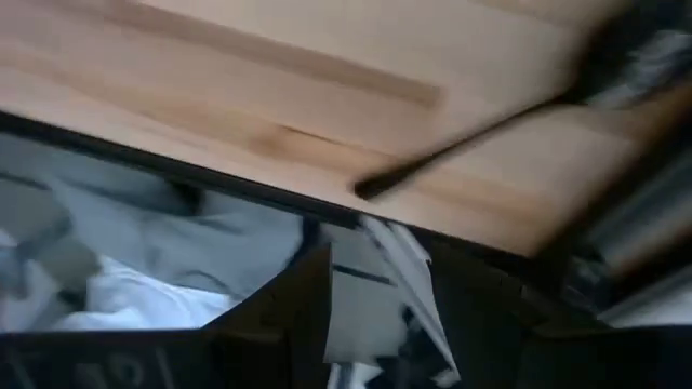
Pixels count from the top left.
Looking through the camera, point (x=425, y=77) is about 15.2 cm away.
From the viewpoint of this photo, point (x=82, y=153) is 22.9 cm away.
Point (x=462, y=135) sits 17.1 cm from the camera.
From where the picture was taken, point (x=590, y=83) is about 13.5 cm away.
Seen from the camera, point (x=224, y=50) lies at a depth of 16.1 cm.
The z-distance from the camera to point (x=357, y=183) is 21.2 cm.
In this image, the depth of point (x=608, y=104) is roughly 13.8 cm.
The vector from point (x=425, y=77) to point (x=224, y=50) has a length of 9.2 cm.
